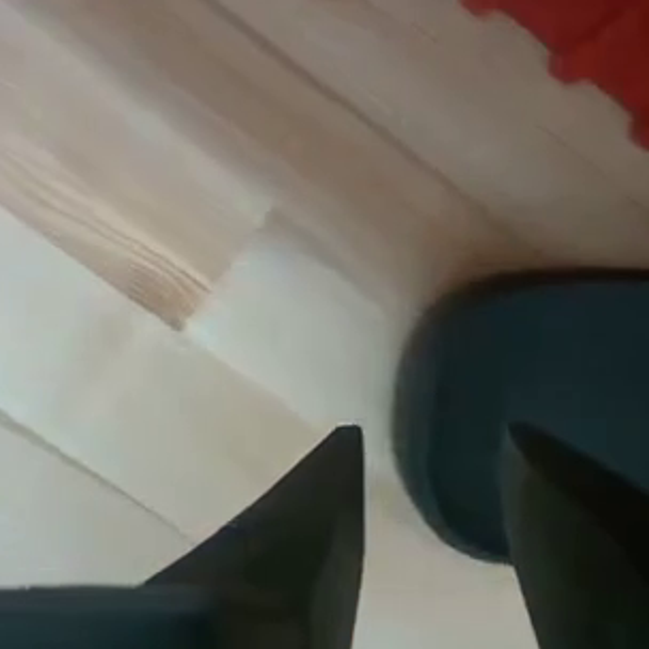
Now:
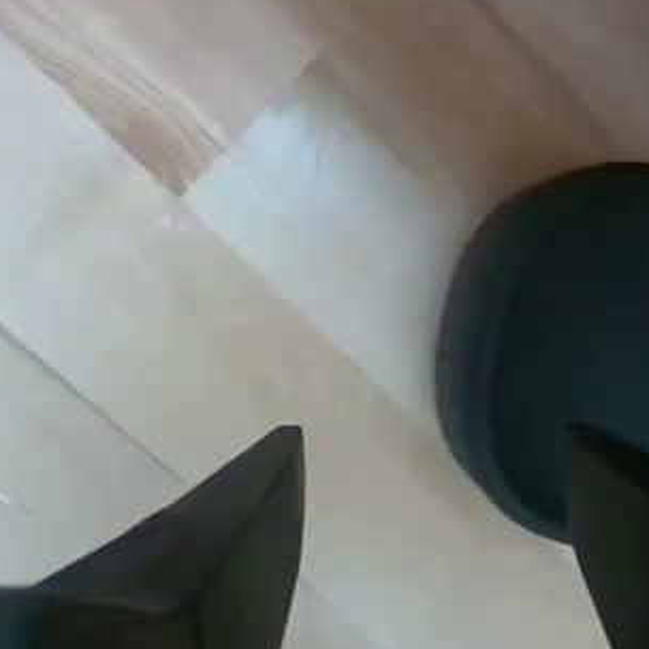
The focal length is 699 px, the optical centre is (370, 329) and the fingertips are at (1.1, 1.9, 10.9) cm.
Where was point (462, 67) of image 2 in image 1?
[387, 197]
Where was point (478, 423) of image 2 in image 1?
[425, 479]
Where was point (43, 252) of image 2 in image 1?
[76, 386]
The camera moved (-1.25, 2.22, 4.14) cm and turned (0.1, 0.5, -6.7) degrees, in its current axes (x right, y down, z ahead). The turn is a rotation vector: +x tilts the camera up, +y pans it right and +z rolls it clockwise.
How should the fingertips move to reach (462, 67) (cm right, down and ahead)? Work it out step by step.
In image 1: (387, 197)
Lens distortion: small
Without the rotation = (387, 197) rotated by (-0.1, -0.5, 6.7) degrees = (396, 201)
Shift in y = 201 - 67 = 134 px
Pixels from centre = 201 - 329 = -128 px
Depth = (focal length * move down - pixels from centre * move ahead) / shift = (699 * 2.22 - (-128) * 4.14) / 134 = (1551.78 - (-529.92)) / 134 = 2081.7 / 134 = 15.5 cm
Right of the camera = (x - centre x) * depth / focal length = (462 - 370) * 15.5 / 699 = 2.0 cm
Down from the camera = (y - centre y) * depth / focal length = (67 - 329) * 15.5 / 699 = -5.8 cm
From the fingertips = (right, down, depth) - fingertips = (2.0, -5.8, 15.5) - (1.1, 1.9, 10.9) = (0.9, -7.7, 4.6) cm
Is that point where the fingertips would close? no
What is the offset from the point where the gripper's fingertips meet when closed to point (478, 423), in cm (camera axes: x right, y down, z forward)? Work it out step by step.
In image 1: (425, 479)
Lens distortion: small
Without the rotation = (425, 479) rotated by (-0.1, -0.5, 6.7) degrees = (401, 485)
Shift in x = 401 - 478 = -77 px
Pixels from centre = 401 - 370 = 31 px
Depth = (focal length * move right - pixels from centre * move ahead) / shift = (699 * (-1.25) - 31 * 4.14) / (-77) = (-873.75 - 128.34) / (-77) = -1002.09 / (-77) = 13.0 cm
Right of the camera = (x - centre x) * depth / focal length = (478 - 370) * 13.0 / 699 = 2.0 cm
Down from the camera = (y - centre y) * depth / focal length = (423 - 329) * 13.0 / 699 = 1.7 cm
From the fingertips = (right, down, depth) - fingertips = (2.0, 1.7, 13.0) - (1.1, 1.9, 10.9) = (0.9, -0.2, 2.1) cm
Is that point where the fingertips would close? no
